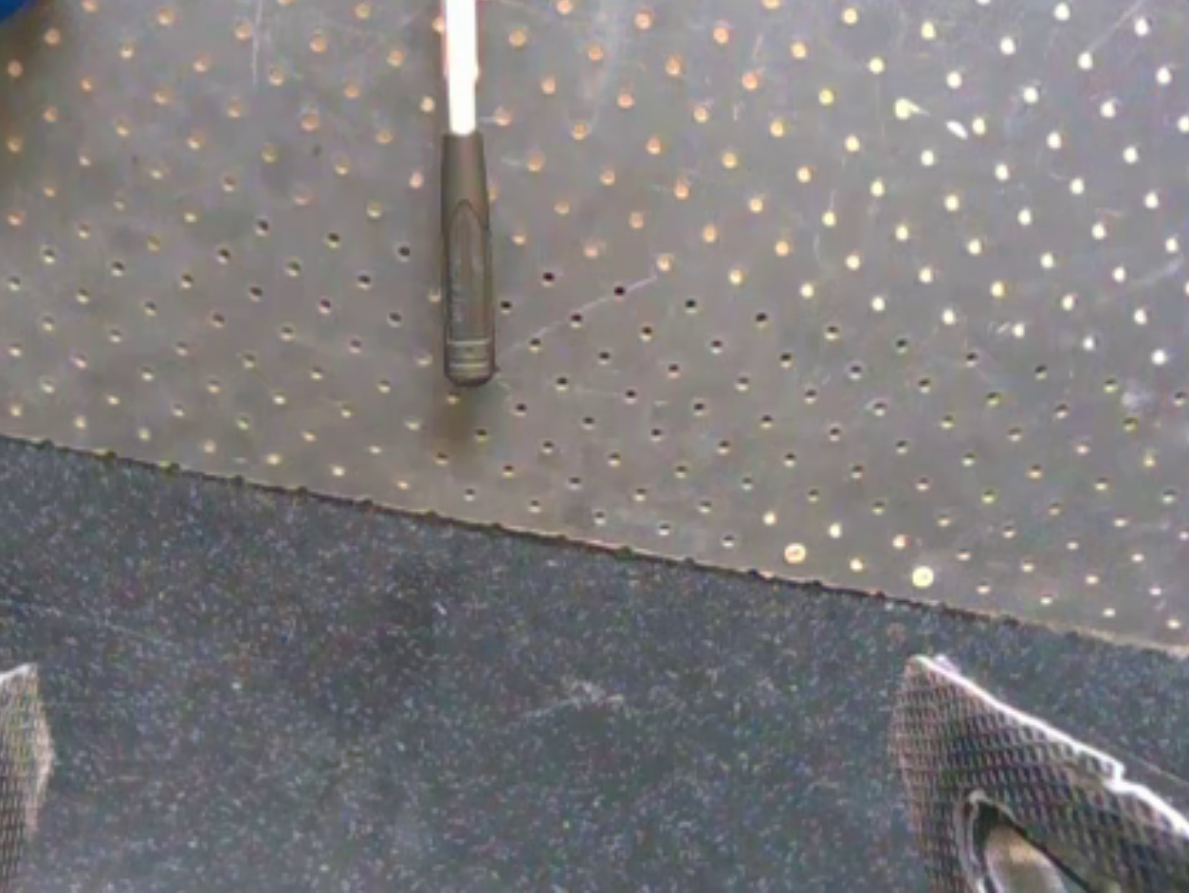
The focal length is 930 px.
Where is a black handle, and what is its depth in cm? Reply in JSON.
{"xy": [462, 149], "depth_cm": 30.3}
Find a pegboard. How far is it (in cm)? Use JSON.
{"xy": [937, 123], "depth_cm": 29.5}
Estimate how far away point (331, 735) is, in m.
0.265
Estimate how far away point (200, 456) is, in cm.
34.7
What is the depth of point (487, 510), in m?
0.353
